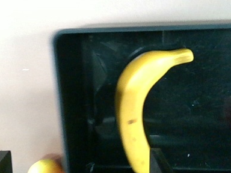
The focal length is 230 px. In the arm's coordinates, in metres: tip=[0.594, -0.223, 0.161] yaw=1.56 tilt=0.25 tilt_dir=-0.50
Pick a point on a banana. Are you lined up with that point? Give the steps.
Banana: pixel (139, 106)
Where the gripper would land: (103, 74)
Offset right in the image ≈ 0.048 m
Offset up in the image ≈ -0.029 m
Image right, in the arm's axes = (cos(yaw), sin(yaw)) = (cos(1.56), sin(1.56)) = (0.011, 1.000)
Image up, in the arm's axes = (-sin(yaw), cos(yaw)) = (-1.000, 0.011)
Move = offset right × image right + offset up × image up = 0.048 × (0.011, 1.000) + (-0.029) × (-1.000, 0.011) = (0.030, 0.048) m
New position = tip + move = (0.594, -0.223) + (0.030, 0.048) = (0.624, -0.175) m
Length of the move = √(0.030² + 0.048²) = 0.057 m
Lined up (within 0.02 m)? 0.057 ≥ 0.02, so no
